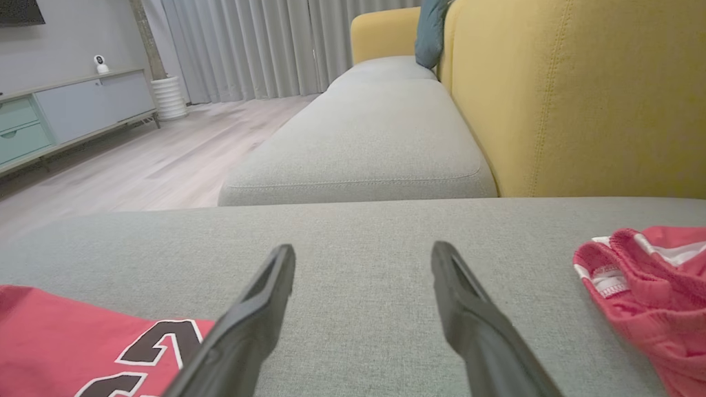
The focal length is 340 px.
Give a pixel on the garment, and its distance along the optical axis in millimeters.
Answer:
(55, 357), 209 millimeters

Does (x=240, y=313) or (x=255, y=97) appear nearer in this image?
(x=240, y=313)

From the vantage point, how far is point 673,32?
0.42 meters

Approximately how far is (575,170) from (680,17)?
8.62 inches

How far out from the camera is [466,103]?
102.4 centimetres

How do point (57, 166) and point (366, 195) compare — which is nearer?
point (366, 195)

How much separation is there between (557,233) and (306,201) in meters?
0.44

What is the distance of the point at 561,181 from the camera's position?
0.52 metres

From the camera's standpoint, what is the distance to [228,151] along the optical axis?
2174mm

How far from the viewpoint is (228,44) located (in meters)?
3.77

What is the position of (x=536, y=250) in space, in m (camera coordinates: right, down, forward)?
(0.173, 0.049, 0.312)

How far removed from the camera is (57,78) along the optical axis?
2.52 m

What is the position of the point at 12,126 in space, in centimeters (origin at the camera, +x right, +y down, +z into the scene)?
(-192.2, -40.9, 189.8)

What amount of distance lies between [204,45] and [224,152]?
7.550 ft

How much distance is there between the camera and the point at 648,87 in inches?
17.49

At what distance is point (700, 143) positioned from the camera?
0.46 m

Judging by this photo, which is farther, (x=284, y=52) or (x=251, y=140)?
(x=284, y=52)

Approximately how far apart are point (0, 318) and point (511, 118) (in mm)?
674
